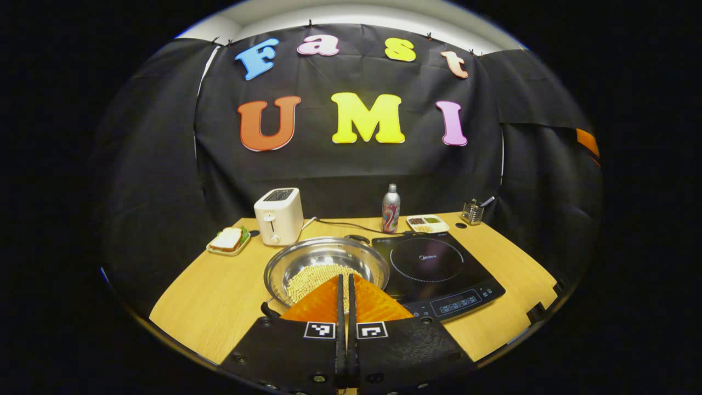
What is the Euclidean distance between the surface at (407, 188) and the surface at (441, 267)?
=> about 0.544 m
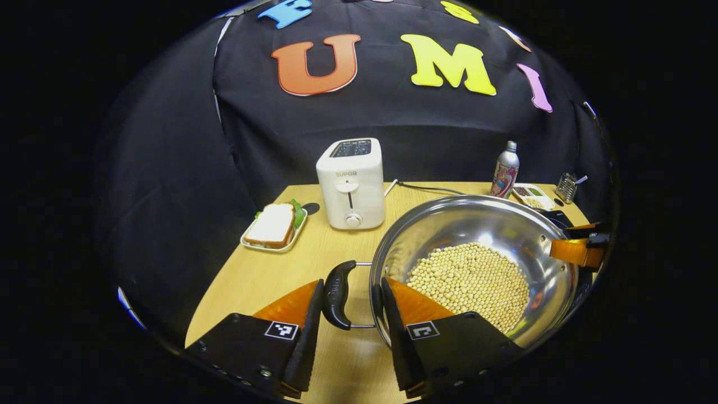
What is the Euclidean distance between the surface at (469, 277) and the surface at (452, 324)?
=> about 0.171 m
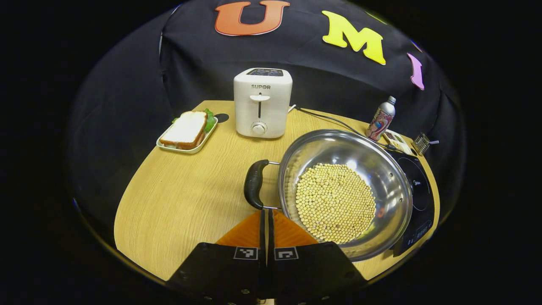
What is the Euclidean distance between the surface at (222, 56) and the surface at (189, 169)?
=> about 0.491 m
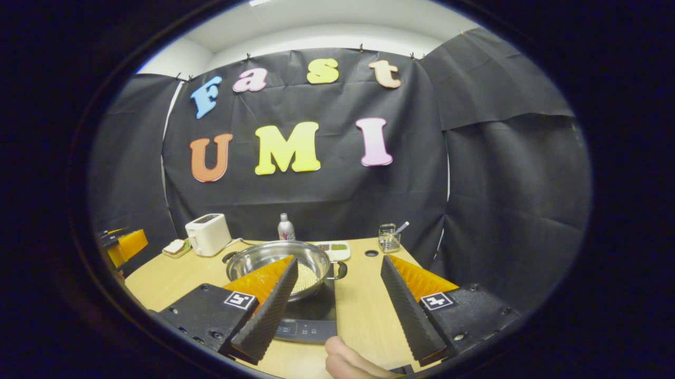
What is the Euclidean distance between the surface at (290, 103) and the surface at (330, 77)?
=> about 0.317 m
